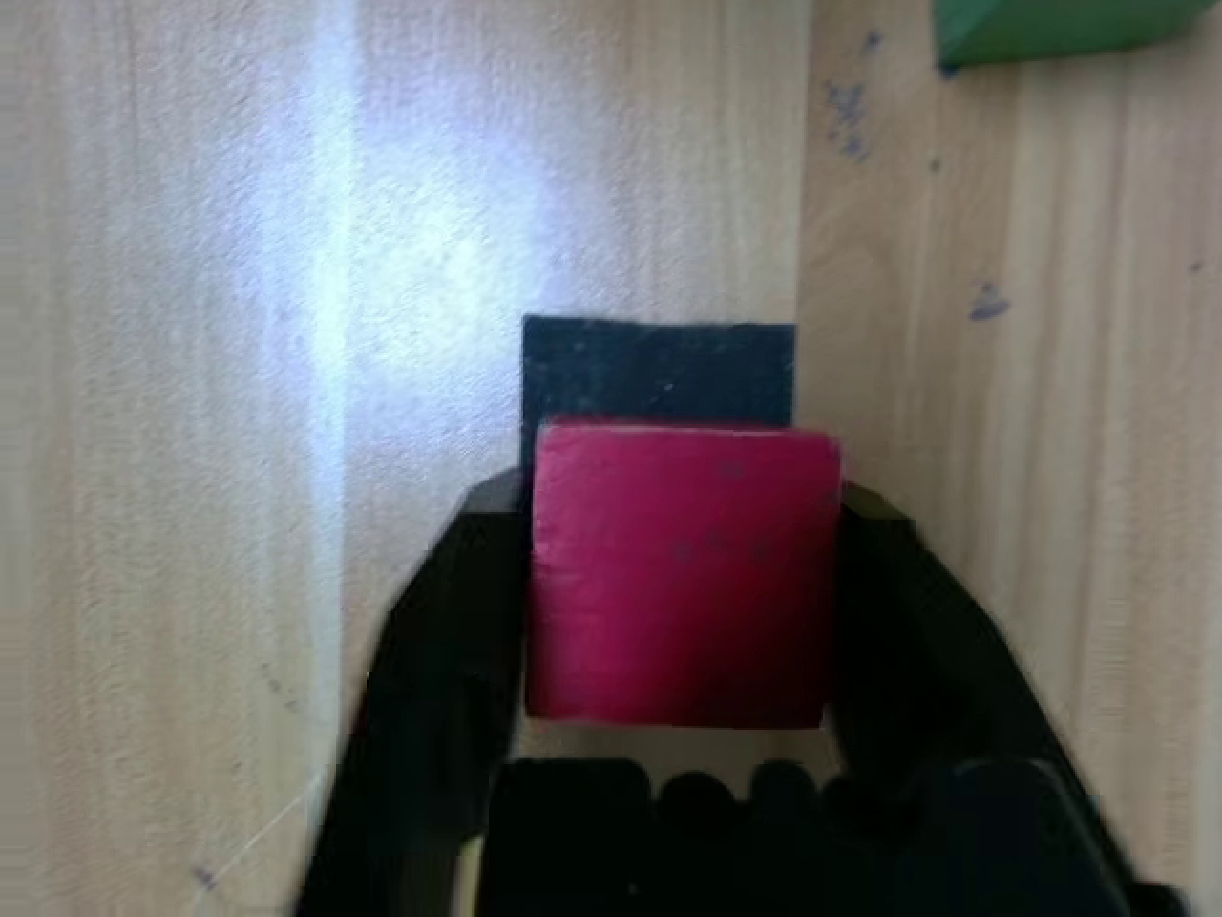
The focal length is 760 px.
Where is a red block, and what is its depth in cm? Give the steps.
Location: (684, 558)
Opposite edges: (533, 570), (831, 581)
Size in pixels = √((831 − 533)² + (581 − 570)²) = 298 px
Actual size ≈ 3.9 cm
Depth = focal length × actual size / size in pixels = 760 × 3.9 / 298 = 9.9 cm
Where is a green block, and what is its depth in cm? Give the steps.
Location: (978, 29)
Opposite edges: (938, 33), (1175, 33)
Size in pixels = 1175 − 938 = 237 px
Actual size ≈ 4.1 cm
Depth = focal length × actual size / size in pixels = 760 × 4.1 / 237 = 13.1 cm
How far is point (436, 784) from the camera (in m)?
0.074
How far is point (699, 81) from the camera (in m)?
0.130
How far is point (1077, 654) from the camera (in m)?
0.136
